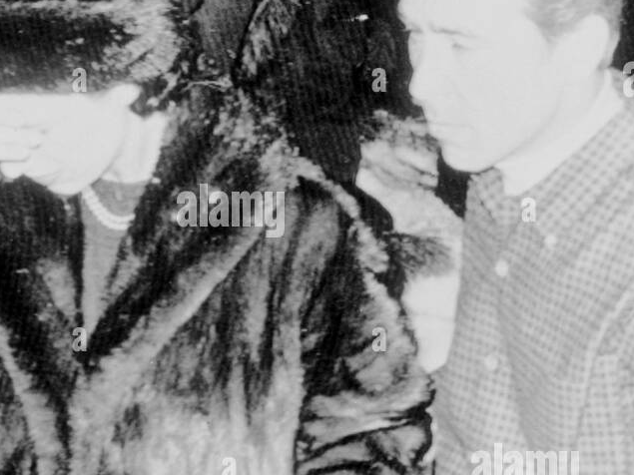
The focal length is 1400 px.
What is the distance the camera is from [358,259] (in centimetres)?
228

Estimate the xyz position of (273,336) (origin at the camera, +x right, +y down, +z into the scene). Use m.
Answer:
(-0.07, 0.16, 2.25)

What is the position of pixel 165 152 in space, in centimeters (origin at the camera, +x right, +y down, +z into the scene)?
(-25, -14, 227)

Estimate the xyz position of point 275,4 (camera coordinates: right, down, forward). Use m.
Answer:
(-0.07, -0.38, 2.31)

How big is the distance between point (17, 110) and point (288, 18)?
47 cm

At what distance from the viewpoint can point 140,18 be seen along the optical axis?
2.20 meters

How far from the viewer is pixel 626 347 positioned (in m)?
2.11

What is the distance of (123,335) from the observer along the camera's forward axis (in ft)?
7.27

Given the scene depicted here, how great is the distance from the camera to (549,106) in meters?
2.24

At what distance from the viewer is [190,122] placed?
2.28 m

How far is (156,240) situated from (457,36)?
0.58 metres

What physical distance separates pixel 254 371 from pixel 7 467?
423 millimetres

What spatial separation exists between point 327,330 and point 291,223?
0.18 metres

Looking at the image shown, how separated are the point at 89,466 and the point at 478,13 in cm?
95

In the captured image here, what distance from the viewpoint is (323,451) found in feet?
7.43

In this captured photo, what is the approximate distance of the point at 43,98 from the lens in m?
2.22

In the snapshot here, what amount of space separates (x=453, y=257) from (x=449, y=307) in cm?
8

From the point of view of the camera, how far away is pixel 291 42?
2313 millimetres
